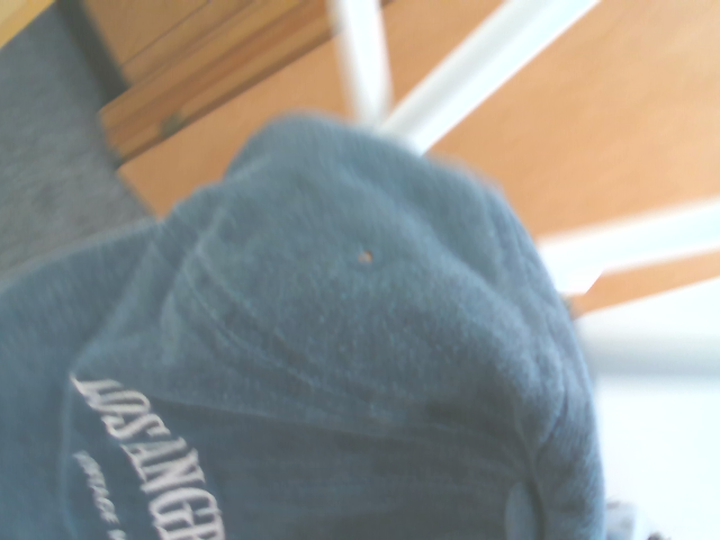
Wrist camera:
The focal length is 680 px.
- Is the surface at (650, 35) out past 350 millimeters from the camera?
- Yes.
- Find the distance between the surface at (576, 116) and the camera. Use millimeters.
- Roughly 859 millimeters.
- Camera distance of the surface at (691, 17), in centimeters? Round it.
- About 75 centimeters.
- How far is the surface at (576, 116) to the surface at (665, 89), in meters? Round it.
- roughly 0.10 meters
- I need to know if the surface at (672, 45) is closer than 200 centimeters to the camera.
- Yes.
